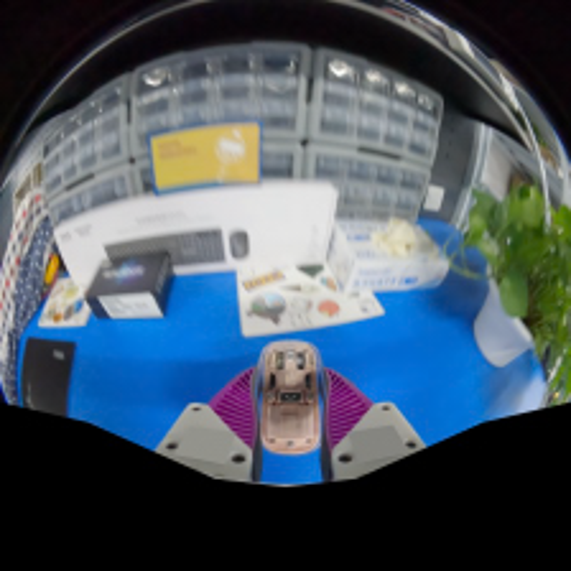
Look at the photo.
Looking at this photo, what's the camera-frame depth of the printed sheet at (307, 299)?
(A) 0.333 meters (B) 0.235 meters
(A) 0.333 meters
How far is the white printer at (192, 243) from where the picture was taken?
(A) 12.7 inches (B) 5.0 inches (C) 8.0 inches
(A) 12.7 inches
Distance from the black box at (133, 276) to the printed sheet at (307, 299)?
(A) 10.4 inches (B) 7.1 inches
(A) 10.4 inches
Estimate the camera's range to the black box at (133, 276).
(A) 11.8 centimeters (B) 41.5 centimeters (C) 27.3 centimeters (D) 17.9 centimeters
(C) 27.3 centimeters
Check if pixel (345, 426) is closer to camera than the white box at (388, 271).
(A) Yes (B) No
(A) Yes
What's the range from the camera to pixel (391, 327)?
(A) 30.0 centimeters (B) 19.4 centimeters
(A) 30.0 centimeters
